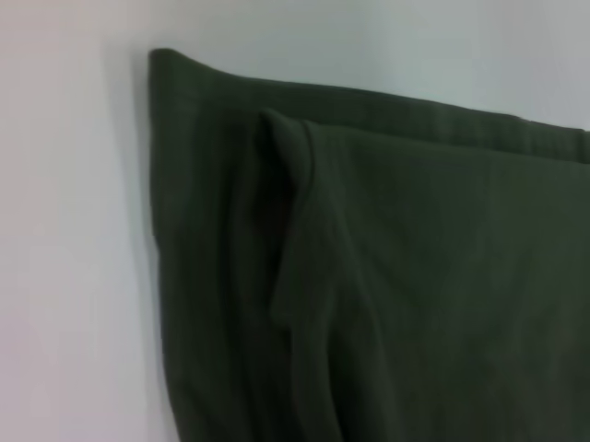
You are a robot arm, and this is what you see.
(1) How far does point (83, 317) lie from the point of view of this shot?
(a) 12.0in
(b) 3.3in
(c) 6.3in
Solution: c
(2) Between point (132, 230) and point (39, 67), what's the distance?
(a) 2.1in
(b) 1.4in
Solution: a
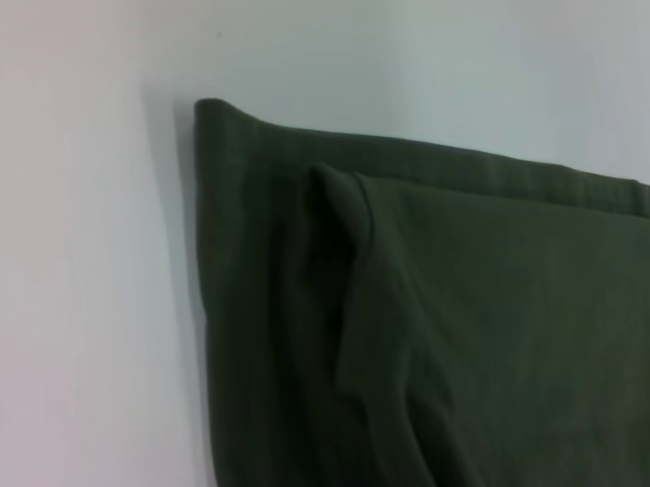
(3) How far does point (634, 142) lie from the point of view of this shot?
(a) 24.5in
(b) 14.0in
Solution: b
(4) Between point (232, 184) and point (123, 141), what's the distance?
(a) 1.3in
(b) 0.3in
(c) 0.7in
(d) 0.2in
Solution: a
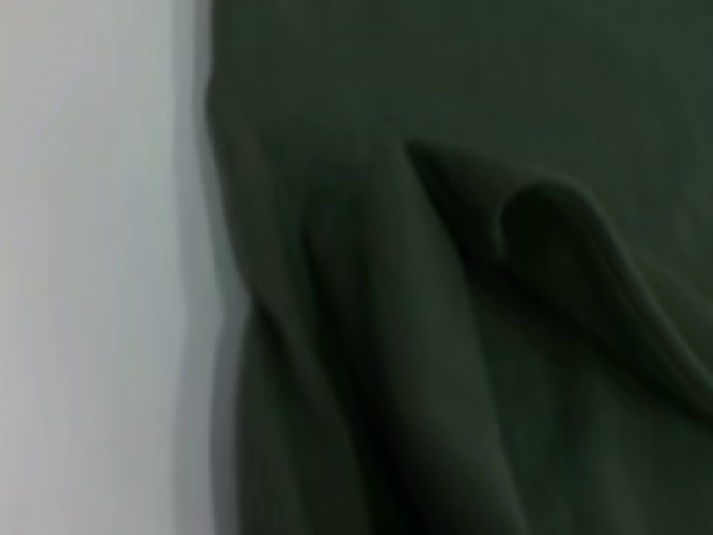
(5) How far does point (617, 524) lie from the point of view of this shot?
(a) 5.1in
(b) 10.0in
Solution: b
(6) Between point (390, 202) and point (621, 447), what's the distance?
(a) 3.1in
(b) 8.0in
(c) 5.0in
Solution: a
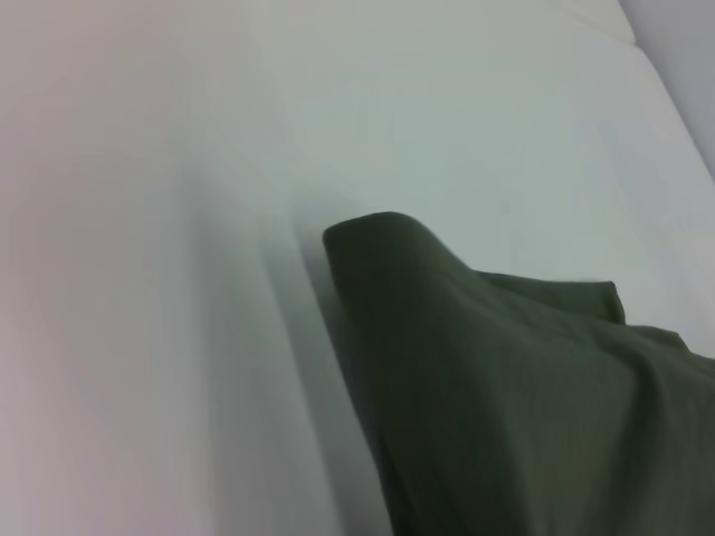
(7) How far does point (96, 353) lie from the point of view of this shot?
(a) 6.4in
(b) 11.0in
(c) 32.1in
(d) 18.8in
Solution: a
(8) Between point (96, 353) and point (171, 249), what's the distance?
(a) 0.7in
(b) 2.2in
(c) 1.1in
(d) 1.5in
Solution: d
